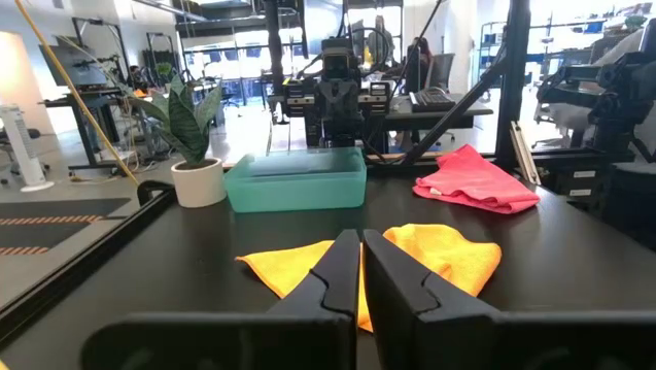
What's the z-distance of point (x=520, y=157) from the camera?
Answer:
Approximately 68 centimeters.
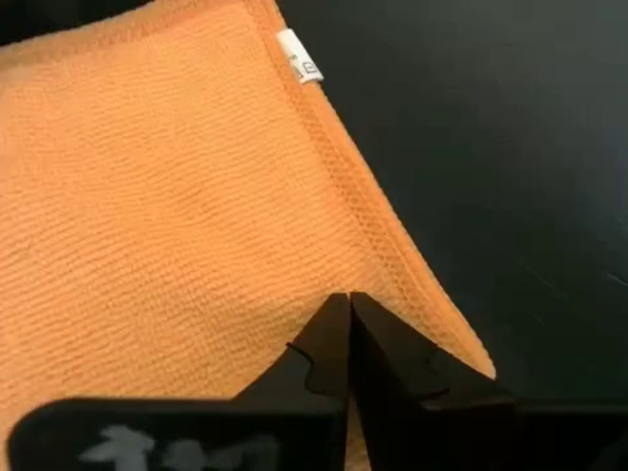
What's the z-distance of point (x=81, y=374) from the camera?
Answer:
Approximately 10 centimeters.
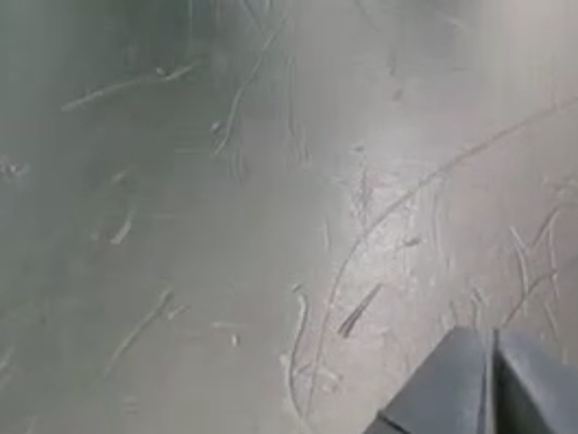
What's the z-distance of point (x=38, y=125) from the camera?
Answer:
Approximately 18 centimeters.
